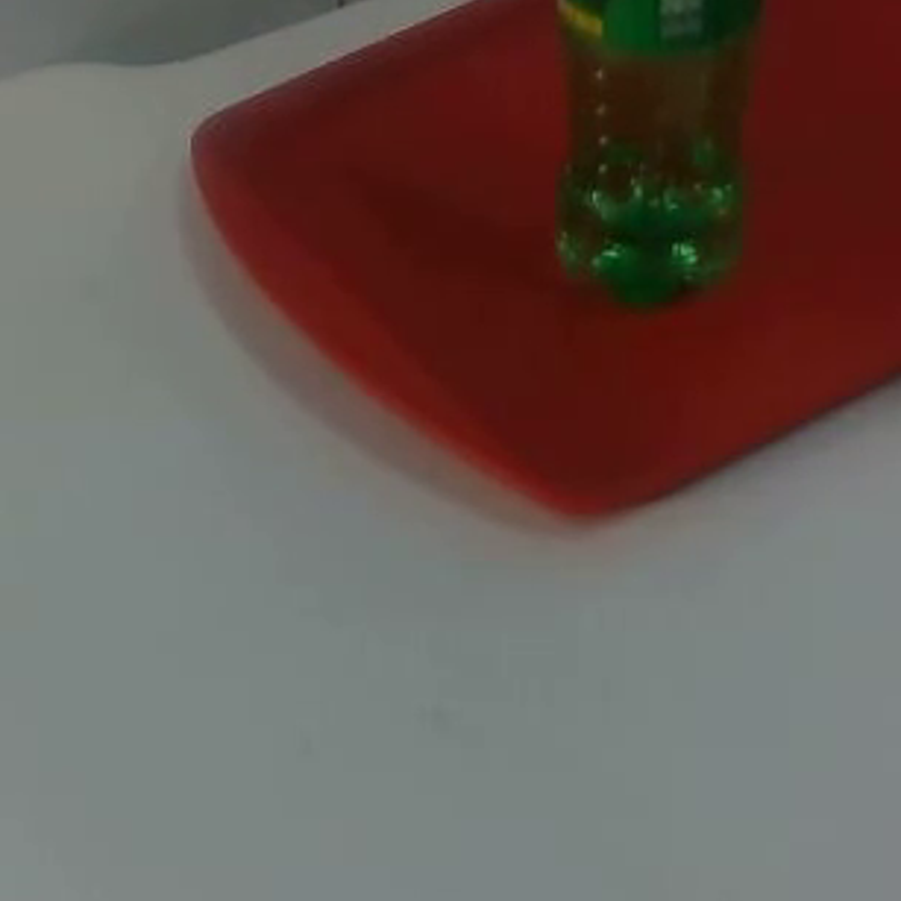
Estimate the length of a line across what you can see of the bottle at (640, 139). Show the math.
Physical size ≈ 5.3 cm
Endpoints: (570, 139), (741, 139)
Size in the image = 741 - 570 = 171 px
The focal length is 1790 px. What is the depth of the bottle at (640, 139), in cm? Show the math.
Depth = focal length · physical size / size in the image = 1790 · 5.3 / 171 = 55.5 cm
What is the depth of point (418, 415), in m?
0.563
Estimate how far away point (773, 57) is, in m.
0.691
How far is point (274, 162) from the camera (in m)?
0.671
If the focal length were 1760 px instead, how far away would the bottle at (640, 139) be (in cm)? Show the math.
Depth = focal length · physical size / size in the image = 1760 · 5.3 / 171 = 54.5 cm
